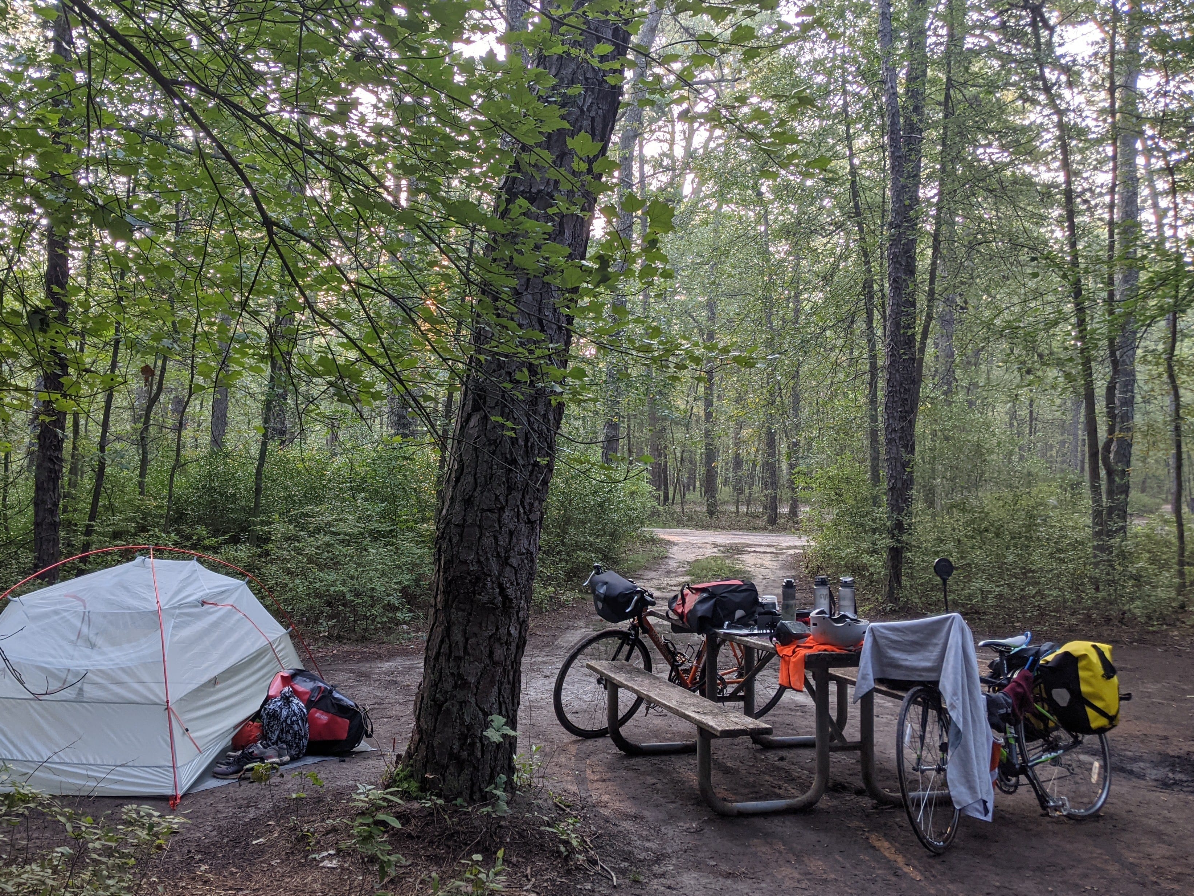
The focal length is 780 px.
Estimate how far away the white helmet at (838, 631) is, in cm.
463.7
